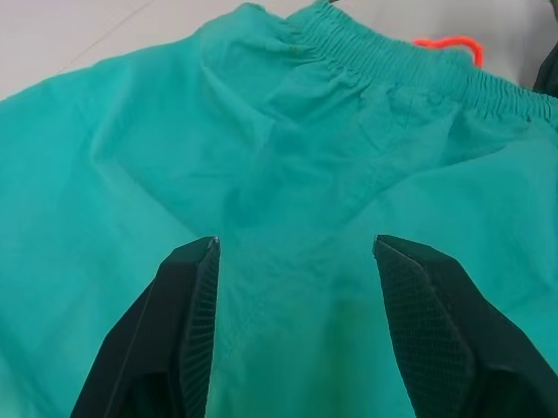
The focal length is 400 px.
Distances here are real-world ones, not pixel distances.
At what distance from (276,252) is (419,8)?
27.4cm

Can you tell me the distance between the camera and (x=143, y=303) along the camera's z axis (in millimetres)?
71

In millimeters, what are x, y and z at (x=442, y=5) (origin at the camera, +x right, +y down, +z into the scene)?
(136, -170, 333)

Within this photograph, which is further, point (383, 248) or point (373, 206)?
point (373, 206)

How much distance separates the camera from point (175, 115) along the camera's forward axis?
19.7 centimetres

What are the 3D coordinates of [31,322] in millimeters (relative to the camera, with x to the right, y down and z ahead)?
(-93, 43, 145)

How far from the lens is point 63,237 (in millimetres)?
165

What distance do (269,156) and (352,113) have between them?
4.8 cm

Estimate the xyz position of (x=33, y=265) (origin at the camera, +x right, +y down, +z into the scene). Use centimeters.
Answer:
(-10.1, 2.3, 15.8)

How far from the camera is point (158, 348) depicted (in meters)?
0.061

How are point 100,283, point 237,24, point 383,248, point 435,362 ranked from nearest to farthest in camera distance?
1. point 435,362
2. point 383,248
3. point 100,283
4. point 237,24

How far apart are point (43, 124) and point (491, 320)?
0.213 metres

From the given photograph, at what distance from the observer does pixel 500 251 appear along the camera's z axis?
0.519 ft

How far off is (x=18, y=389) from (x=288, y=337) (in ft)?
0.311

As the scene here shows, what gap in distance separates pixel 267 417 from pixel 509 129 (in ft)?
0.554

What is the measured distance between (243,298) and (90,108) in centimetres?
13.2

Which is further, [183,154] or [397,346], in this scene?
[183,154]

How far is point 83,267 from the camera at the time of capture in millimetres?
157

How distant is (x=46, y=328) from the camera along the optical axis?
14.4cm

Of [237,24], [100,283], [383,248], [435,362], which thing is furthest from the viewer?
[237,24]

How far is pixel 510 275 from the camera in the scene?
0.509 feet

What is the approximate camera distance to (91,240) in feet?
0.537
